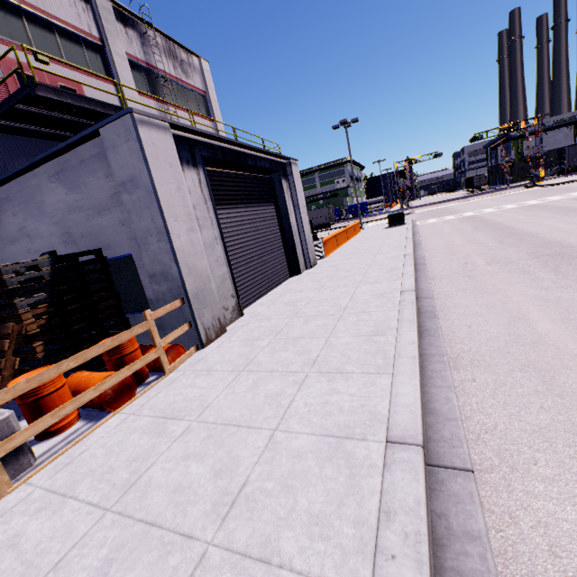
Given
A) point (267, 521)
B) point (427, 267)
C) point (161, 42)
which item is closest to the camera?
point (267, 521)

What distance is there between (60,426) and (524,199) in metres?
34.1

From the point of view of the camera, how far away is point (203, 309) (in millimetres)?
6562

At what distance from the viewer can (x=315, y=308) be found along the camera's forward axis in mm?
7523

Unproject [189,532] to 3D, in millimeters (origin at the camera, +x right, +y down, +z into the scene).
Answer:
(-827, 2042, 2416)

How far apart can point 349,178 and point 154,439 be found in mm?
78649

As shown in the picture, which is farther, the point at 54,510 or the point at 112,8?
the point at 112,8

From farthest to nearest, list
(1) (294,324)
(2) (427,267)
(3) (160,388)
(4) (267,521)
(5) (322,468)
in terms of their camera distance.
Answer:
(2) (427,267)
(1) (294,324)
(3) (160,388)
(5) (322,468)
(4) (267,521)

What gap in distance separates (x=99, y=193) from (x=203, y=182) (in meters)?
2.33

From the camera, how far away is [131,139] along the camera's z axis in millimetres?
5543

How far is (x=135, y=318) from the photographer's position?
7.32 metres

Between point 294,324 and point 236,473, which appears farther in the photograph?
point 294,324

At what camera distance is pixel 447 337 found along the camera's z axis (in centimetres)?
514

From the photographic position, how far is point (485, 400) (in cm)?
349

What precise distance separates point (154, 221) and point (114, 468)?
4.36 m

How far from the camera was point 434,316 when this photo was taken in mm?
5938

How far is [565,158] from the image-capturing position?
43500mm

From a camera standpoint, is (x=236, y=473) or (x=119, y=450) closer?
(x=236, y=473)

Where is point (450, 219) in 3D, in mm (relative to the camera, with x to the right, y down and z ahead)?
(13033, -5554, 23234)

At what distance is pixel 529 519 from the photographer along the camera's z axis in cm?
221

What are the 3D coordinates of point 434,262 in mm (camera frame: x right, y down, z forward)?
(5362, -946, 10625)

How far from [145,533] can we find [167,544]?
28 centimetres

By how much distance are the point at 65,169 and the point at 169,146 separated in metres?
2.73
